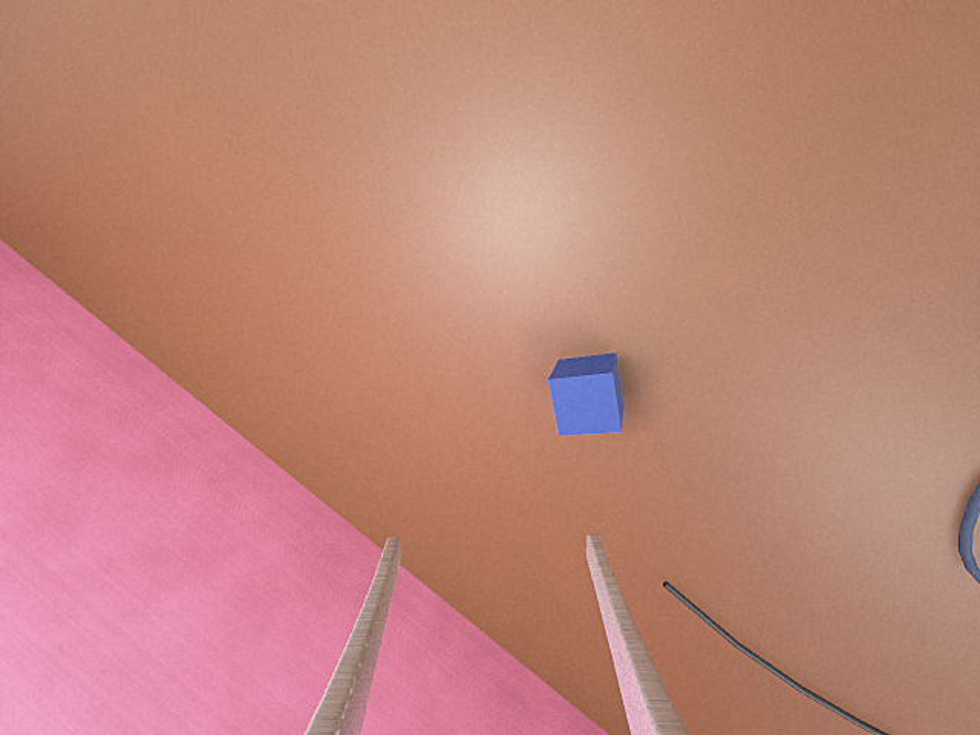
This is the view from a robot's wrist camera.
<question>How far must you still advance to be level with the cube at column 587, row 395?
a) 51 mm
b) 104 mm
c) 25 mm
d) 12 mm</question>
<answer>b</answer>
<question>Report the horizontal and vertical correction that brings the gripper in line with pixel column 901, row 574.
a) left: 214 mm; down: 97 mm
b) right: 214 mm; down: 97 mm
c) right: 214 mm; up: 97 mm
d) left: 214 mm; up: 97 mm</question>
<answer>b</answer>
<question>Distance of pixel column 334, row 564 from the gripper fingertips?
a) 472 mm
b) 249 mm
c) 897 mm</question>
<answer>b</answer>
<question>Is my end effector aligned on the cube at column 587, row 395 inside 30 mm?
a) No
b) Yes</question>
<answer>a</answer>
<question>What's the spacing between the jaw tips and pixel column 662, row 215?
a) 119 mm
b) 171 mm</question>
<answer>b</answer>
